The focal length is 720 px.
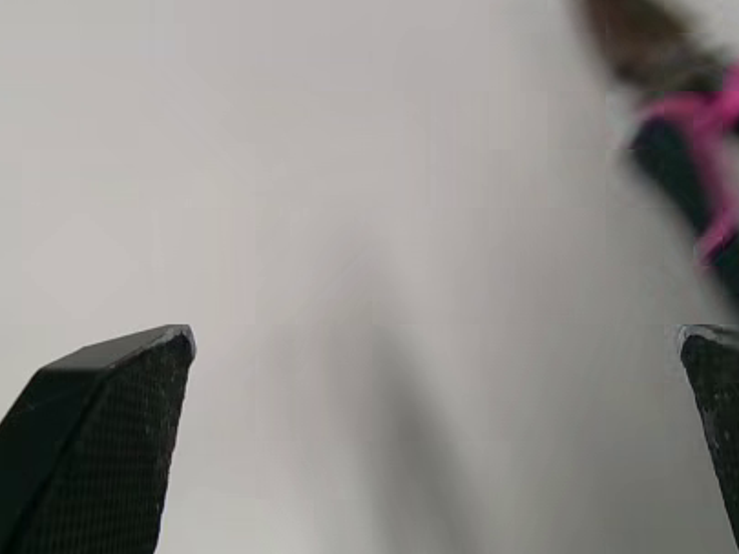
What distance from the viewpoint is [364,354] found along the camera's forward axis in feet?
0.573

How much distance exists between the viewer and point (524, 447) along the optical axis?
0.524 feet

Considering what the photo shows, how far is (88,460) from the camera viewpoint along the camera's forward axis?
0.217 ft

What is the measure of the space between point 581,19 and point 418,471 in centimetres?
13.6

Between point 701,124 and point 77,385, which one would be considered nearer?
point 77,385

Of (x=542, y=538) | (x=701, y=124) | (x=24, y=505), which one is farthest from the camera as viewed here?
(x=701, y=124)

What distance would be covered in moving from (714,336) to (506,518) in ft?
0.247

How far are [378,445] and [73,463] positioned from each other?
108mm

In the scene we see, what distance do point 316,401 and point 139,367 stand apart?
0.305 ft

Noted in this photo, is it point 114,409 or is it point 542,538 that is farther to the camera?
point 542,538

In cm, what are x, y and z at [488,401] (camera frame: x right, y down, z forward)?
(2.7, 2.9, 16.6)

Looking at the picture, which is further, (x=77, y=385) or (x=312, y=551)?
(x=312, y=551)

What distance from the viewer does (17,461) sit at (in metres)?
0.061

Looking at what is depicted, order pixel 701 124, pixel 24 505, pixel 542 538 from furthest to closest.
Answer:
pixel 701 124, pixel 542 538, pixel 24 505

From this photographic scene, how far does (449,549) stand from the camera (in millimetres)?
153

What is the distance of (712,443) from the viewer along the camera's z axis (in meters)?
0.094

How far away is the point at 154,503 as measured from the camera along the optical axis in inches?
3.33

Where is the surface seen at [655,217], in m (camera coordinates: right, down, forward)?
(0.072, -0.015, 0.180)

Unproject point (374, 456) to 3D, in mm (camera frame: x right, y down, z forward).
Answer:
(1, 41, 164)

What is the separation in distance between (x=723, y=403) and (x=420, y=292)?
0.096m

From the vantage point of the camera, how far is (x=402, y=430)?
16.6 centimetres

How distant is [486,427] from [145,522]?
0.097 meters

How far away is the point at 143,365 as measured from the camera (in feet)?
0.269
